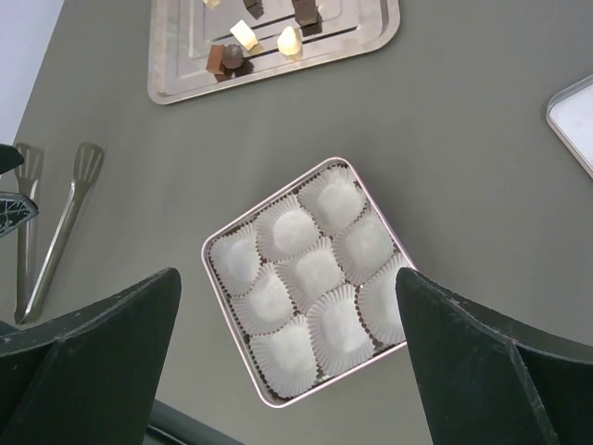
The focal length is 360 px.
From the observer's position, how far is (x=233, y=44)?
491 mm

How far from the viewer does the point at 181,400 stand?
0.42 m

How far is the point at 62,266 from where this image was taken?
0.52m

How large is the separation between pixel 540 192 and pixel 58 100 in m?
0.69

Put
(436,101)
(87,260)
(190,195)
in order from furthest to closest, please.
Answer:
(87,260)
(190,195)
(436,101)

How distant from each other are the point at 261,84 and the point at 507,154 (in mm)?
296

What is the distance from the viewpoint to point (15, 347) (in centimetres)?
7.0

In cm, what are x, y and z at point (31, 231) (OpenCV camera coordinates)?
(-40.9, 0.9, 55.5)

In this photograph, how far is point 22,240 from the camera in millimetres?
556

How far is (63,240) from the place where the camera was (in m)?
0.53

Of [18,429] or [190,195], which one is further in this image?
[190,195]

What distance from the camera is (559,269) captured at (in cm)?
32.1

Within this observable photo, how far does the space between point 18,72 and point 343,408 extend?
0.77 metres

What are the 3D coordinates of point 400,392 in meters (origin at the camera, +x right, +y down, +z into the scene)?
(0.099, 0.159, 0.344)

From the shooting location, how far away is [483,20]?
385 millimetres

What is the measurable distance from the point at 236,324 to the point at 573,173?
35.1cm

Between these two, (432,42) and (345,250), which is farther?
(432,42)
